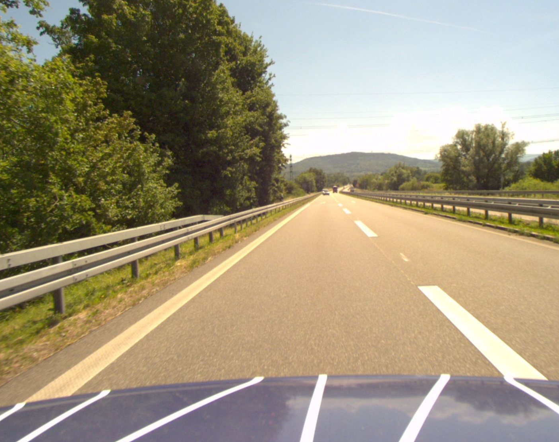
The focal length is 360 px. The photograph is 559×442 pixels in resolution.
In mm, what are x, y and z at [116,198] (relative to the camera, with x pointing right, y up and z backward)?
(-5095, 729, -12199)

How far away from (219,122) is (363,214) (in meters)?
10.3

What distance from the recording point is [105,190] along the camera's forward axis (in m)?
11.5

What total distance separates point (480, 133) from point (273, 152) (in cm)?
5702

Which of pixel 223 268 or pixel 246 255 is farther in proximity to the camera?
pixel 246 255

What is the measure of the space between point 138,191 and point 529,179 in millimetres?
73931

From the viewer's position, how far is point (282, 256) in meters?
9.33

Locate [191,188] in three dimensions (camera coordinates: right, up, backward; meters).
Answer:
(-4.21, 1.64, -18.29)

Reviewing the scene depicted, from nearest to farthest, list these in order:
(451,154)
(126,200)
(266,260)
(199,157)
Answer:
(266,260)
(126,200)
(199,157)
(451,154)

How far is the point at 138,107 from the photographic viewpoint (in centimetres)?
1605

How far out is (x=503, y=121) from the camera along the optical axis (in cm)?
6650

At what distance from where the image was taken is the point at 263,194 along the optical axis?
90.8 feet

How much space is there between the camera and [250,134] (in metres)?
24.8

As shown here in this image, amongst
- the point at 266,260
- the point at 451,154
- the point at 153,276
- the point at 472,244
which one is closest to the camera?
the point at 153,276

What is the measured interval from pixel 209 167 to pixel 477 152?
6331 centimetres

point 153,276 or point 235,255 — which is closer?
point 153,276

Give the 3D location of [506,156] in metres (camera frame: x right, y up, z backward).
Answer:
(45.58, 12.79, -66.93)

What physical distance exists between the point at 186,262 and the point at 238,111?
13.3 metres

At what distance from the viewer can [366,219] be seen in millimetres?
19120

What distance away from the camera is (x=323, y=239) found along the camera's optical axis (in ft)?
39.6

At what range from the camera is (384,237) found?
11975 millimetres

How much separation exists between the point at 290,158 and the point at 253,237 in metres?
24.4

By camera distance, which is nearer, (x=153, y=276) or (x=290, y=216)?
(x=153, y=276)
